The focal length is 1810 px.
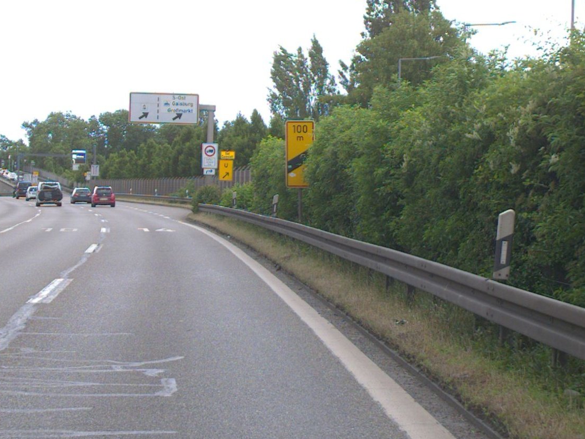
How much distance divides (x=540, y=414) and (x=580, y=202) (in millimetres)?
4567

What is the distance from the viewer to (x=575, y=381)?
1146cm

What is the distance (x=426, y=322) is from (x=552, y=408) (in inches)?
254

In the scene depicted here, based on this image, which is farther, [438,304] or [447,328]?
[438,304]

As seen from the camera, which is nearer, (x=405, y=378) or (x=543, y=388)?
(x=543, y=388)

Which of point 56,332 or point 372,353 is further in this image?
point 56,332

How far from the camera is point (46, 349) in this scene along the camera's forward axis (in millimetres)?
16906

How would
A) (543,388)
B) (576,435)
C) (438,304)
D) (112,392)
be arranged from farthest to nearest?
(438,304) → (112,392) → (543,388) → (576,435)

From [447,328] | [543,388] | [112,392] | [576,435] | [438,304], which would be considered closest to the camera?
[576,435]

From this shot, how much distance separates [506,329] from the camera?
14726mm

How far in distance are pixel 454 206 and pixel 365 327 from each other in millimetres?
2201

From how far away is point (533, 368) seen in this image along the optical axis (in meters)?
12.8

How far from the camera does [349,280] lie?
85.0 feet

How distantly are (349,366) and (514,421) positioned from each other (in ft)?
16.3

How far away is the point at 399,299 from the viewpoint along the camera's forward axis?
70.1 feet

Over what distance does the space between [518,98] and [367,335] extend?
2.94 m

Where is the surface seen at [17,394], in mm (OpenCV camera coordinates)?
(-2007, 1271, 13117)

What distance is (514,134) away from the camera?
1728 cm

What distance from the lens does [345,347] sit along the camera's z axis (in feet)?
57.3

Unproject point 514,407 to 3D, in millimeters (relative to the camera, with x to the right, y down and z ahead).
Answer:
(1386, 1168, 11372)

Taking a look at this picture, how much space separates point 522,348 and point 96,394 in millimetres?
3249

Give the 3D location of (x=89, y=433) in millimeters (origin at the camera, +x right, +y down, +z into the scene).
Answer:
(-1247, 1307, 11064)

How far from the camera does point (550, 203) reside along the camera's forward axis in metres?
16.7
